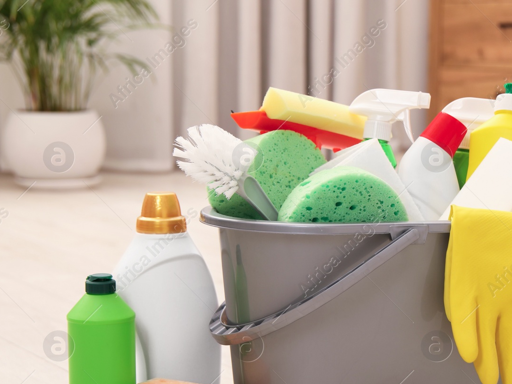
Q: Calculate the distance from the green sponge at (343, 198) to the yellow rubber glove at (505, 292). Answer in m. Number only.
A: 0.19
